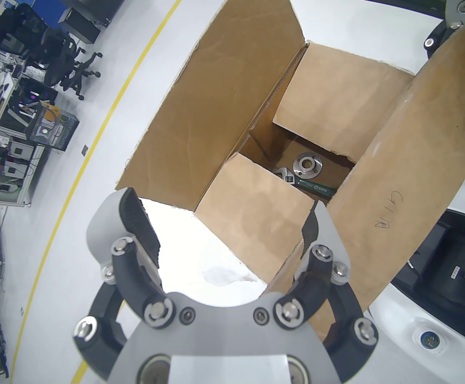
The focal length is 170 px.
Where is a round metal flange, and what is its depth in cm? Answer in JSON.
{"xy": [307, 166], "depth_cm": 34.8}
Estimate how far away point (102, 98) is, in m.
1.953
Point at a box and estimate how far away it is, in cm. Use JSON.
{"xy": [207, 154], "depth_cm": 25.5}
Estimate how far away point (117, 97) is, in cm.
182.7
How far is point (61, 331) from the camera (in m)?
1.611
